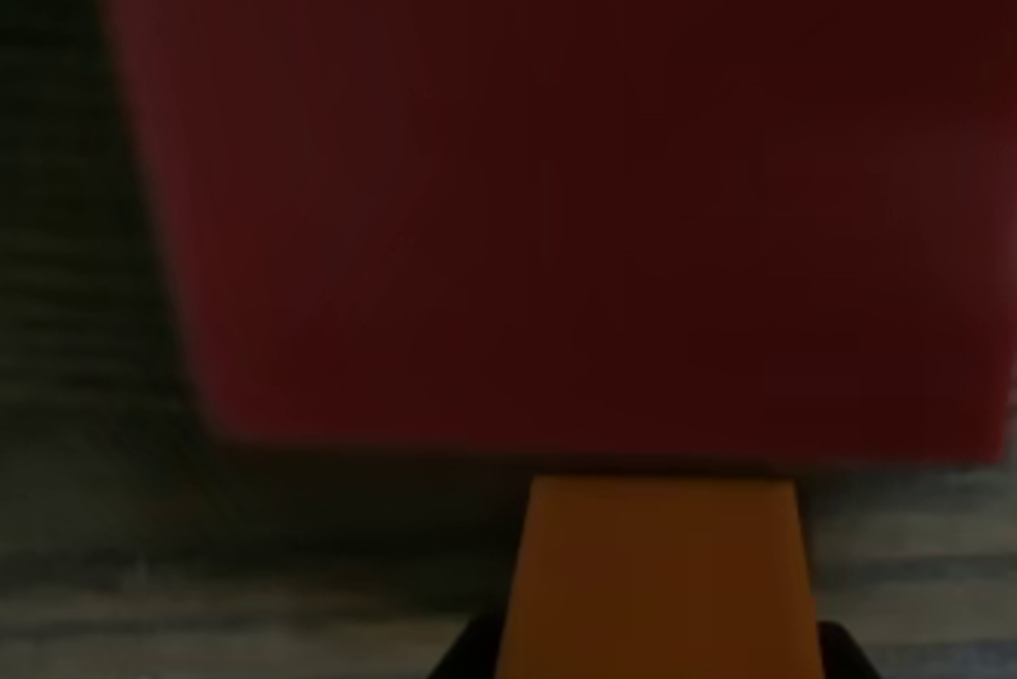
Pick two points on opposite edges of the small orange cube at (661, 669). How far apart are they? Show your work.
Physical size ~ 2.6 cm
Endpoints: (497, 669), (823, 669)
Size in pixels = 823 - 497 = 326 px
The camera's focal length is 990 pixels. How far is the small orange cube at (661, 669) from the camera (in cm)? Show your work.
Depth = focal length * physical size / size in pixels = 990 * 2.6 / 326 = 7.9 cm
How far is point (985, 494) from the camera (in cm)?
9.7
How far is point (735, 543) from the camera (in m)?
0.089
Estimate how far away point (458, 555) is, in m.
0.103
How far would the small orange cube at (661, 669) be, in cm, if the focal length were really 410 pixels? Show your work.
Depth = focal length * physical size / size in pixels = 410 * 2.6 / 326 = 3.3 cm
